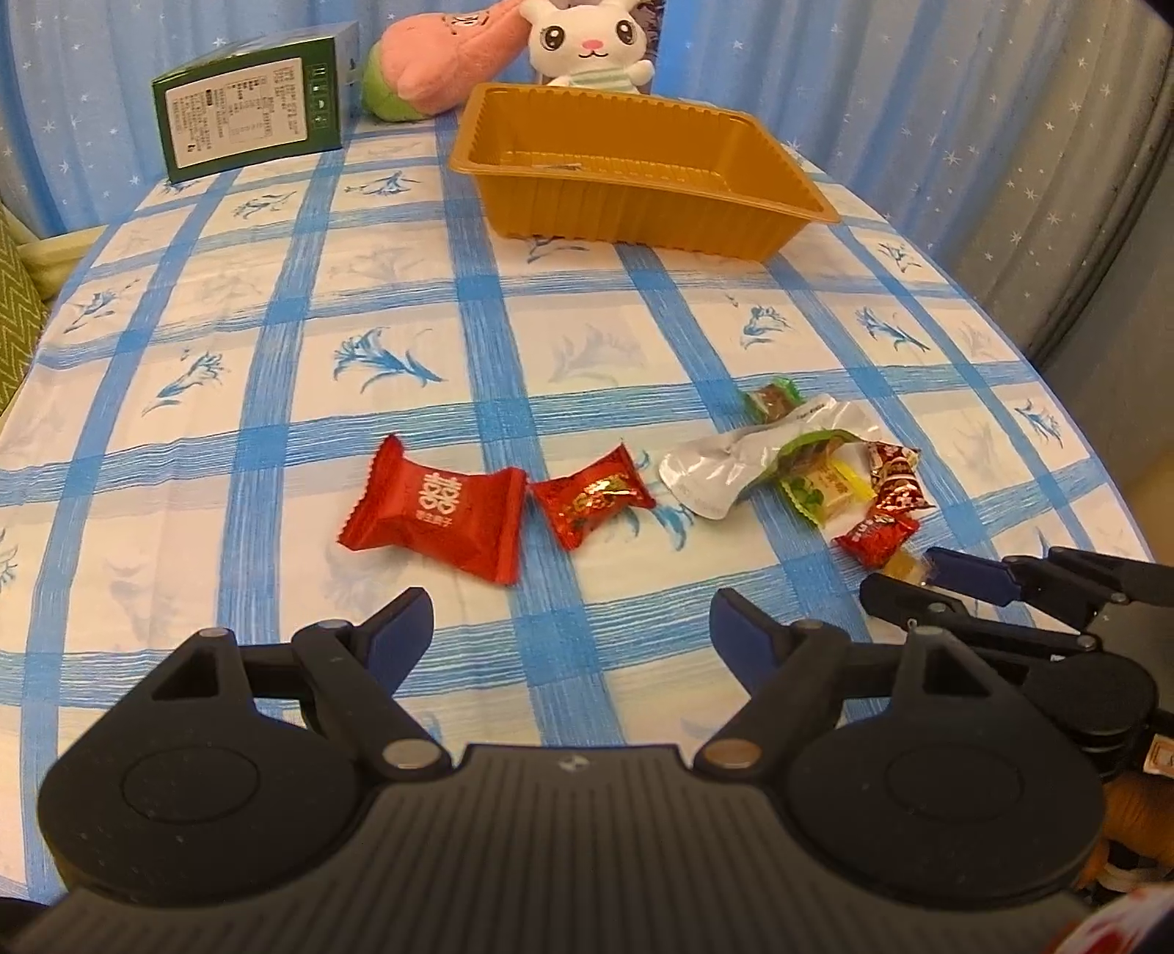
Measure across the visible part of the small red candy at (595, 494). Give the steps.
Actual size: about 4.2 cm
Endpoints: (549, 519), (637, 472)
Size in the image = sqrt((637 - 549)^2 + (519 - 472)^2) = 100 px
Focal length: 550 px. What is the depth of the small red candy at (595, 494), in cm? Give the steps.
Depth = focal length * actual size / size in the image = 550 * 4.2 / 100 = 23.1 cm
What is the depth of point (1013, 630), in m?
0.128
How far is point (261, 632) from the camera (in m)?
0.179
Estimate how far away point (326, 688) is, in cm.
7.2
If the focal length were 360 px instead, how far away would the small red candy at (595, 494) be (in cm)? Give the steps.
Depth = focal length * actual size / size in the image = 360 * 4.2 / 100 = 15.1 cm
